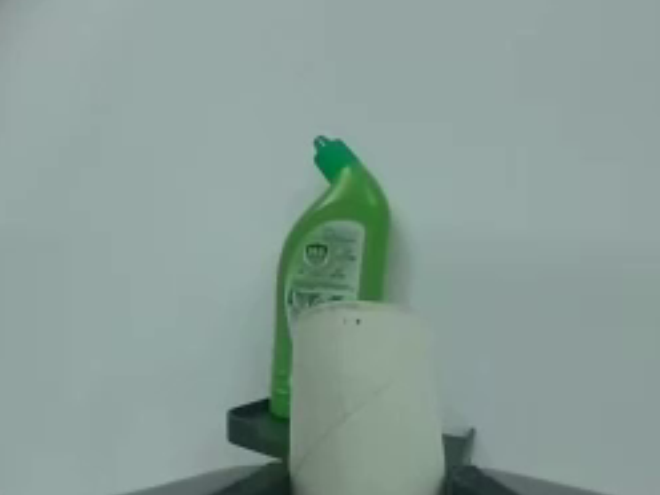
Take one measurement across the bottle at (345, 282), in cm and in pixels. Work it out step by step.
True span ≈ 8.4 cm
Edges: (277, 277), (383, 286)
Span in pixels = √((383 − 277)² + (286 − 277)²) = 106 px
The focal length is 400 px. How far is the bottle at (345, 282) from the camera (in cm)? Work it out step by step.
Depth = focal length × true span / span in pixels = 400 × 8.4 / 106 = 31.7 cm
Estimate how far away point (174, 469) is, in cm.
40.2
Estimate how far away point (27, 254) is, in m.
0.579
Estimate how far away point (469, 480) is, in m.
0.098
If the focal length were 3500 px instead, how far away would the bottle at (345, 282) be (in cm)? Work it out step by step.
Depth = focal length × true span / span in pixels = 3500 × 8.4 / 106 = 277.4 cm
